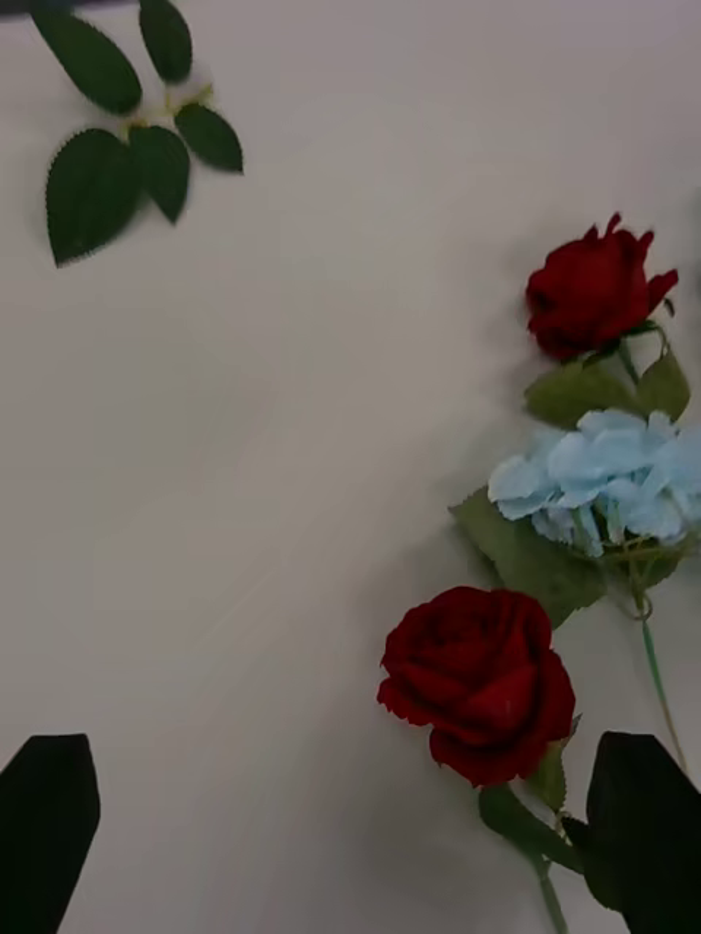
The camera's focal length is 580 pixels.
breadth of the red rose: 82 mm
